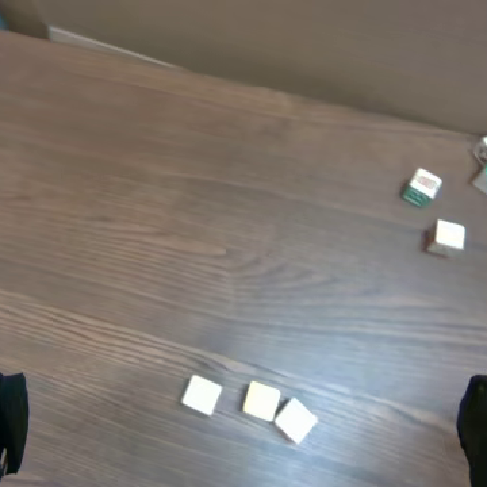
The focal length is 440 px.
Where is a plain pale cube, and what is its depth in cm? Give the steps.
Pixel: (203, 391)
Endpoints: (187, 389), (217, 401)
Size in the image = √((217 − 187)² + (401 − 389)²) = 32 px
Physical size ≈ 3.2 cm
Distance from the camera = focal length × physical size ÷ size in the image = 440 × 3.2 ÷ 32 = 44.0 cm
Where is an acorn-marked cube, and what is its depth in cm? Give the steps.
Pixel: (422, 187)
Endpoints: (413, 203), (430, 174)
Size in the image = √((430 − 413)² + (203 − 174)²) = 34 px
Physical size ≈ 4.0 cm
Distance from the camera = focal length × physical size ÷ size in the image = 440 × 4.0 ÷ 34 = 51.8 cm
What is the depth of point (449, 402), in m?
0.459
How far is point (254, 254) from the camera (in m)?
0.522
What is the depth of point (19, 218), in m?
0.537
